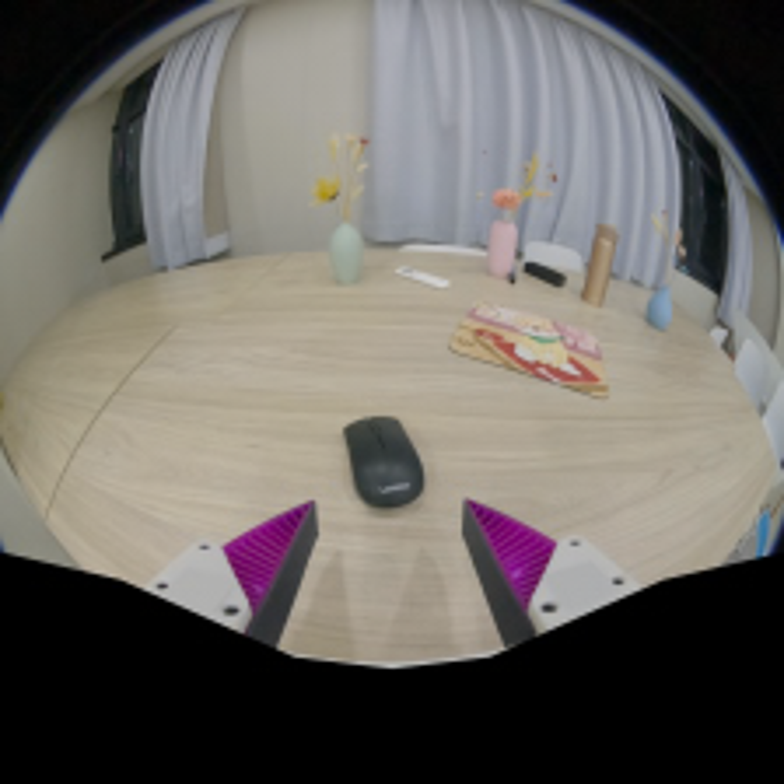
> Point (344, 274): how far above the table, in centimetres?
Its height is 2.9 cm.
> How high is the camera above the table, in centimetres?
It's 23.7 cm up.
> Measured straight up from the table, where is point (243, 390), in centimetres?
Its height is 0.0 cm.
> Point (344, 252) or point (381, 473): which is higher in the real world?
Point (344, 252) is higher.
